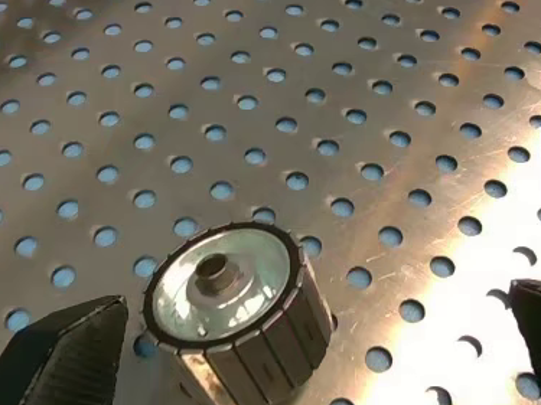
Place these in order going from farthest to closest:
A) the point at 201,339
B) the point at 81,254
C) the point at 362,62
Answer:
the point at 362,62 → the point at 81,254 → the point at 201,339

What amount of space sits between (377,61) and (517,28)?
5.6 centimetres

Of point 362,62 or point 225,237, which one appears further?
point 362,62

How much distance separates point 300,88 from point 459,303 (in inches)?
3.58

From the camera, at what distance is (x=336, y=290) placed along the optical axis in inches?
5.97

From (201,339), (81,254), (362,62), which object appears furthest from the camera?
(362,62)

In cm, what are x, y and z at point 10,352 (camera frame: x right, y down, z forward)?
(-3.5, 2.0, 7.5)

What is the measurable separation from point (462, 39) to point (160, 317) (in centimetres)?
15.6

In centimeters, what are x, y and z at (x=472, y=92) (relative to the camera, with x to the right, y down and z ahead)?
(6.8, -3.7, 19.3)

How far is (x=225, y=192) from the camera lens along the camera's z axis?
0.570ft

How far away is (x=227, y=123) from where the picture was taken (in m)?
0.19

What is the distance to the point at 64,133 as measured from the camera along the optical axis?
19.1cm

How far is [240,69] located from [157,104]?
0.105 feet

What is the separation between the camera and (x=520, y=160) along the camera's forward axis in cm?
17.8

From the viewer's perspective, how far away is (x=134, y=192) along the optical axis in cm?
17.4

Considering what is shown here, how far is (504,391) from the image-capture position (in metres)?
0.14

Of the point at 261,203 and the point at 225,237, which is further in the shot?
the point at 261,203

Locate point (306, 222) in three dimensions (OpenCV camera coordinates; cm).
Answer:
(1.0, 0.6, 16.4)

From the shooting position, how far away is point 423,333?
0.14 meters

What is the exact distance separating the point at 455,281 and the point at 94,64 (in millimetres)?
147

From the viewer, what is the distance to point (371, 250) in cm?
15.8

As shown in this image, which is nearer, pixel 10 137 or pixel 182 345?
pixel 182 345

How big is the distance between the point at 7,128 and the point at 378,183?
126 mm
